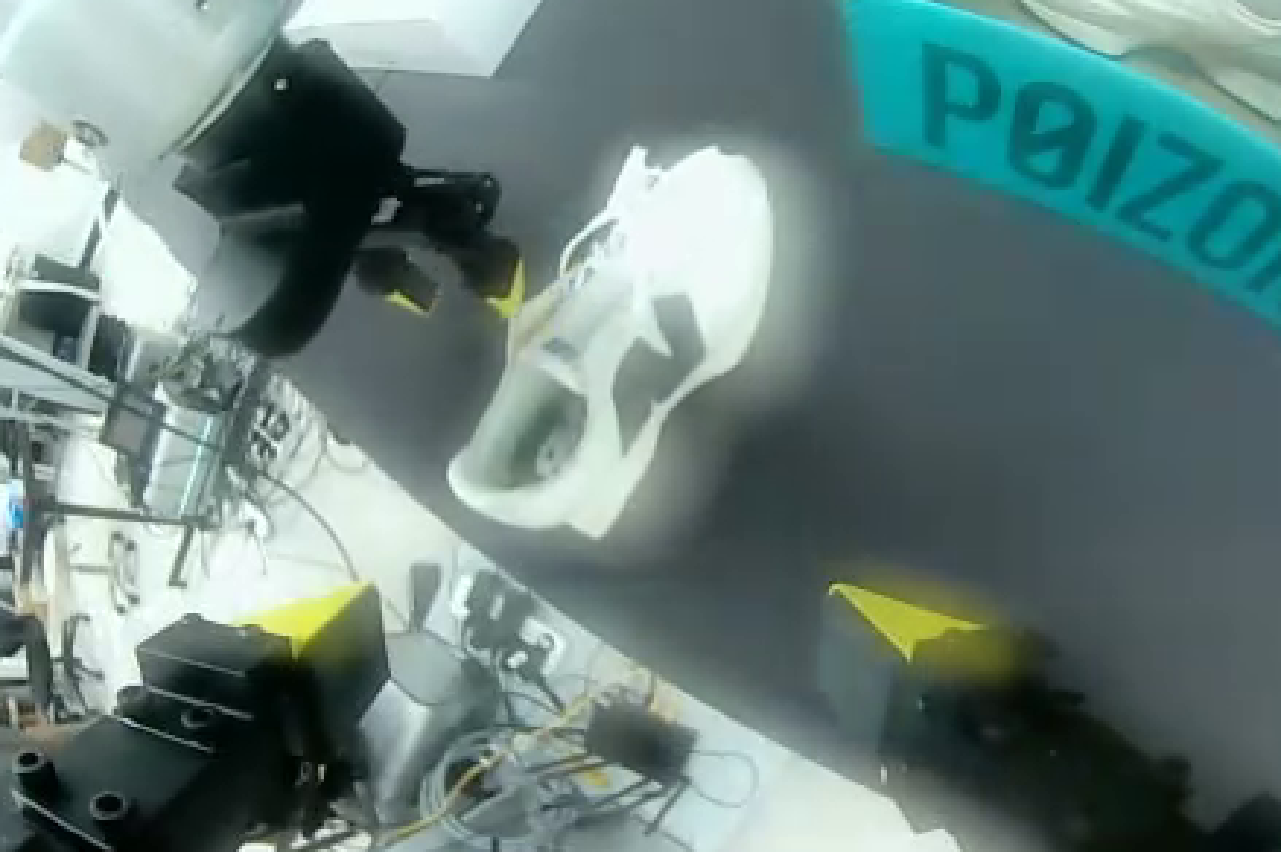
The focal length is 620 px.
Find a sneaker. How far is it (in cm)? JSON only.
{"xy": [652, 307], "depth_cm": 36.7}
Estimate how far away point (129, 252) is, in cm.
309.2
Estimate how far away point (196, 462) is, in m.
1.733
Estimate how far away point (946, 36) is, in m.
0.255
